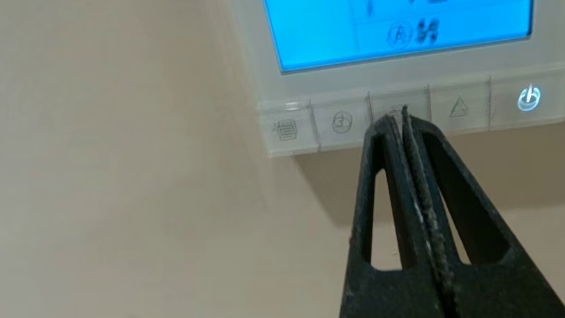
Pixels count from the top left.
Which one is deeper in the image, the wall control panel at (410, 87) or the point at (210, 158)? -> point at (210, 158)
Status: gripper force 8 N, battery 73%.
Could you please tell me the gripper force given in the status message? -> 8 N
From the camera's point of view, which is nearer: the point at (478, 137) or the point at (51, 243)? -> point at (478, 137)
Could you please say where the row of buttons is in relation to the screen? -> Under the screen
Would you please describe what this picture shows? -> A black gripper is held up to the buttons of a pale control panel with a bright blue screen, mounted on a plain beige wall.
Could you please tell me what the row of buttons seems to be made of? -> The buttons seem to be made of pale plastic.
